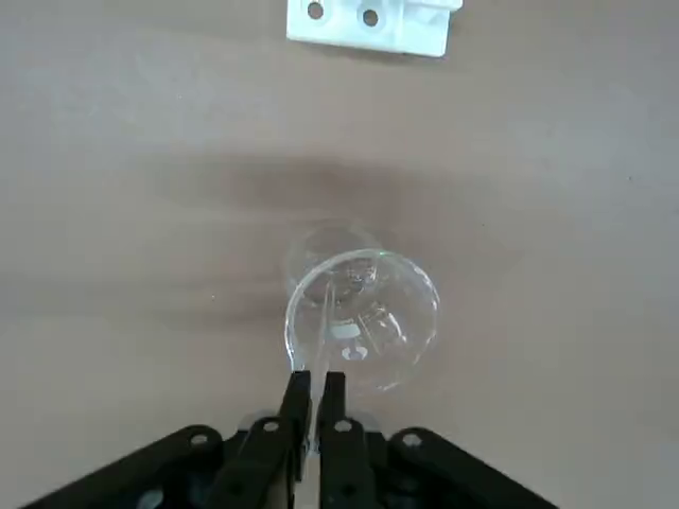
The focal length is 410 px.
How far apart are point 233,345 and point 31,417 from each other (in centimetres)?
14.9

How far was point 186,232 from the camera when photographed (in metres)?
0.272

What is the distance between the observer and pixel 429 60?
0.268m

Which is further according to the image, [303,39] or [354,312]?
[354,312]

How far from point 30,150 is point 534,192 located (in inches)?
13.23

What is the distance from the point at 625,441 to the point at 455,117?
1.169 feet

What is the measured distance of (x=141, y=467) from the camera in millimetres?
92

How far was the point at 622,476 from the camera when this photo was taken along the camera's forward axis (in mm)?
408

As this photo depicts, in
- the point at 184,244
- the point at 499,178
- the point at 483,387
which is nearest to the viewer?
the point at 184,244

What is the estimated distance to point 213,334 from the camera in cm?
29.4

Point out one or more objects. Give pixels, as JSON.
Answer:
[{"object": "glass rod", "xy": [320, 329]}]

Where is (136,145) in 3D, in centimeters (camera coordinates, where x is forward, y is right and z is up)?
(25.2, -12.6, 7.1)

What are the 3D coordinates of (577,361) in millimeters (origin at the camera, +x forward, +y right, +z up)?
(358, 207, -88)

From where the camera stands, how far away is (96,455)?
0.998 ft

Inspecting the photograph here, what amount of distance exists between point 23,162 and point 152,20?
11.4 centimetres

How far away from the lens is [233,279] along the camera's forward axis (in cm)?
28.6

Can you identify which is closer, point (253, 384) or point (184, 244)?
point (184, 244)

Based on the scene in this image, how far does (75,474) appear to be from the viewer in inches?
12.03
